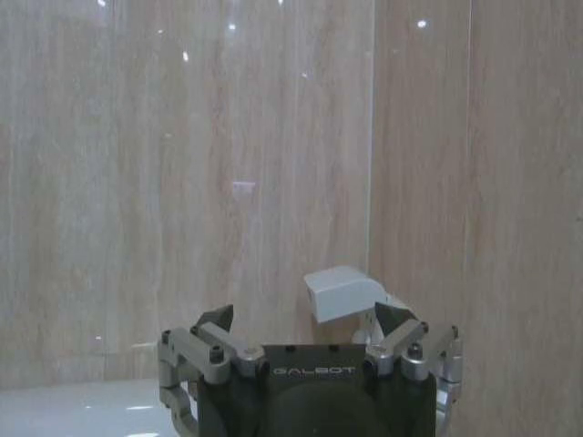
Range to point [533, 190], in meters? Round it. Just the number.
0.27
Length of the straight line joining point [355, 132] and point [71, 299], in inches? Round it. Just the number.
21
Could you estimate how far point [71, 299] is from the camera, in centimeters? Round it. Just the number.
47
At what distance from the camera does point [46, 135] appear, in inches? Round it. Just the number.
19
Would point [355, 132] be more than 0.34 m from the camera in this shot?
yes
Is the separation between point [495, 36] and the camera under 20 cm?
no
